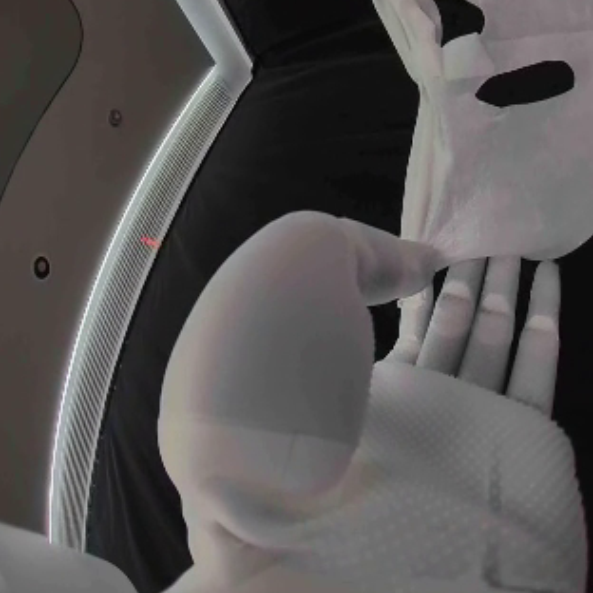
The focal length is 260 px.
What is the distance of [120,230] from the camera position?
110.8 cm

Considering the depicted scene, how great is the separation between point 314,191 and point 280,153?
0.884 ft

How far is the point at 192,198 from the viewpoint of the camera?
3.965 feet

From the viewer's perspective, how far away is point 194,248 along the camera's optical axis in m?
1.047

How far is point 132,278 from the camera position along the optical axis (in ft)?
3.888

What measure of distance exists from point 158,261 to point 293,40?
1185mm

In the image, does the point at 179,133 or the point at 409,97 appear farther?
the point at 179,133

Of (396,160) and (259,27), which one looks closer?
(396,160)

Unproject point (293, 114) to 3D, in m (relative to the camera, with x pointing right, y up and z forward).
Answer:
(-0.033, 0.606, 0.974)

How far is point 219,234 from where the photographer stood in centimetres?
97.4

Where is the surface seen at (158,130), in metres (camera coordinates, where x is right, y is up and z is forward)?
(-0.730, 0.629, 1.115)

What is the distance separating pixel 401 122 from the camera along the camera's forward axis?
659 millimetres

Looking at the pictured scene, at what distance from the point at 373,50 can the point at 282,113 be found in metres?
0.465

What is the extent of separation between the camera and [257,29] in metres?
1.178

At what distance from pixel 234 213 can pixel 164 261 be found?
0.466m

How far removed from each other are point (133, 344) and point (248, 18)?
1526mm

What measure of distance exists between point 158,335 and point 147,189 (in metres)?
0.581

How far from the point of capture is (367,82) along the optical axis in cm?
79.3

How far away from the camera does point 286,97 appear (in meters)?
1.052

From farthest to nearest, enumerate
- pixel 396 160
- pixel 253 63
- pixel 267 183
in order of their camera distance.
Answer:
pixel 253 63
pixel 267 183
pixel 396 160

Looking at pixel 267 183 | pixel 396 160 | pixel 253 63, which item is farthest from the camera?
pixel 253 63

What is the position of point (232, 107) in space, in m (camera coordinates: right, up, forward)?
(-0.414, 0.867, 1.342)

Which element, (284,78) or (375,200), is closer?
(375,200)
